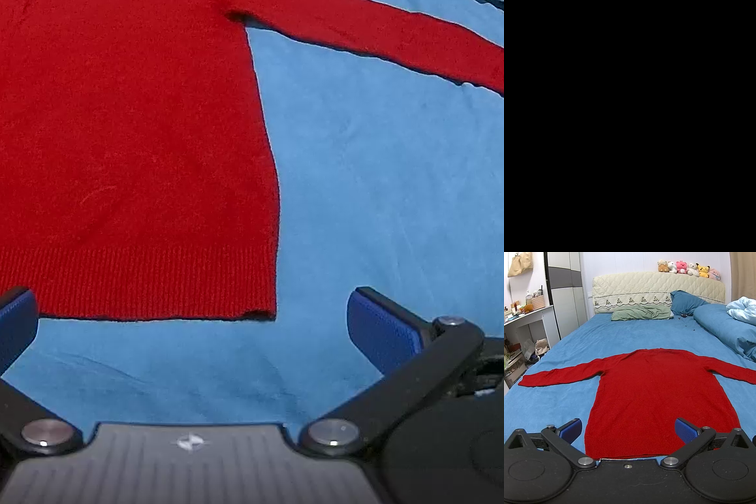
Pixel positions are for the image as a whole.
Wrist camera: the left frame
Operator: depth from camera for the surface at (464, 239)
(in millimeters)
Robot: 385mm
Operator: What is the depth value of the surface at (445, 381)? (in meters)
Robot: 0.078m
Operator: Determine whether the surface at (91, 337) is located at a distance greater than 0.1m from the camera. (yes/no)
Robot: yes
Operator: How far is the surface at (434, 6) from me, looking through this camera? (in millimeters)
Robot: 586mm
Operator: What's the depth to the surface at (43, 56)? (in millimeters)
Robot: 437mm
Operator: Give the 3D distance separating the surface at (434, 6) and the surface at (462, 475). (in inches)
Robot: 27.0in
